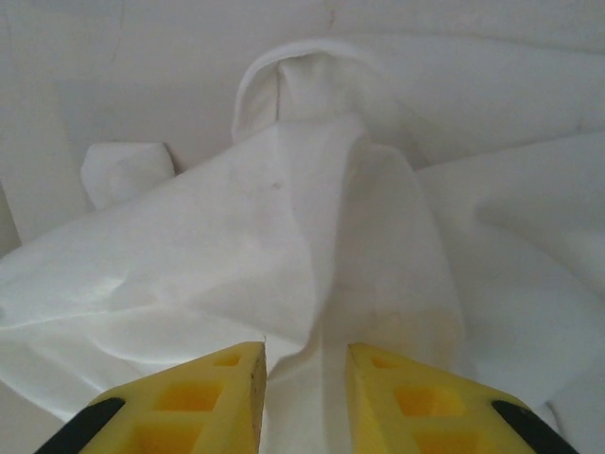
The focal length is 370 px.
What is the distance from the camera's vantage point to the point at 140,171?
0.249m

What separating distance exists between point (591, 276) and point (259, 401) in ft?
0.367

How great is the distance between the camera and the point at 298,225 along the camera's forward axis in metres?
0.109

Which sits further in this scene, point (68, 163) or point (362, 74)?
point (68, 163)

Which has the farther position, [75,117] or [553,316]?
[75,117]

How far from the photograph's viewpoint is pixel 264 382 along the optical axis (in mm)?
92

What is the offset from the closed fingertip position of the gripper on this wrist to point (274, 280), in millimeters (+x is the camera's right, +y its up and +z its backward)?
(-9, 17, -19)

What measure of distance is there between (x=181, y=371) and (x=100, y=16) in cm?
27.6

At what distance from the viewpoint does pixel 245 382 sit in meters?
0.071

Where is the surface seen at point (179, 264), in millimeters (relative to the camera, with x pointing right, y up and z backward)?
(-44, -14, -136)

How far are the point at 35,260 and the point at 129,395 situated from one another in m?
0.131

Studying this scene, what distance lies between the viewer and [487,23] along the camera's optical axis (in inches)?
4.78

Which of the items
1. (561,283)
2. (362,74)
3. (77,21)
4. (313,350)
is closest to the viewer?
(313,350)

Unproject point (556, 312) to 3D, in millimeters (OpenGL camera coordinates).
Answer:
(86, -29, -124)

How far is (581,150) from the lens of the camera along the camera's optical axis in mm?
113

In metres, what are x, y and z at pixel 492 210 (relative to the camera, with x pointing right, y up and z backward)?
(0.065, 0.006, -0.125)

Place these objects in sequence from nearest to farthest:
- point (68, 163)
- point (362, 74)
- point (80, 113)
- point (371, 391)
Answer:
point (371, 391) < point (362, 74) < point (80, 113) < point (68, 163)

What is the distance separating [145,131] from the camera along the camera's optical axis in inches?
10.18

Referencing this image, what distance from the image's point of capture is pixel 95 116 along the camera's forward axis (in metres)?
0.297

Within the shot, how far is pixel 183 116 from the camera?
0.229m

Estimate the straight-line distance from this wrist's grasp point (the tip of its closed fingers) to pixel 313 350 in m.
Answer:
0.010

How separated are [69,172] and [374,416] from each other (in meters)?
0.386

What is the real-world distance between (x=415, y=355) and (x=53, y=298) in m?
0.149

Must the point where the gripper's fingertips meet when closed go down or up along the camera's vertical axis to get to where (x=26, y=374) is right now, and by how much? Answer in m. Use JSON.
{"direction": "down", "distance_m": 0.040}

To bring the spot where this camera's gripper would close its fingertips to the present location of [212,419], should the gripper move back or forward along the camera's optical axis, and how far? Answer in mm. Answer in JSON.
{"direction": "back", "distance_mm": 35}

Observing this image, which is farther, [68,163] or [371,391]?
[68,163]

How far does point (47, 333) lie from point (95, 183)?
0.153 metres
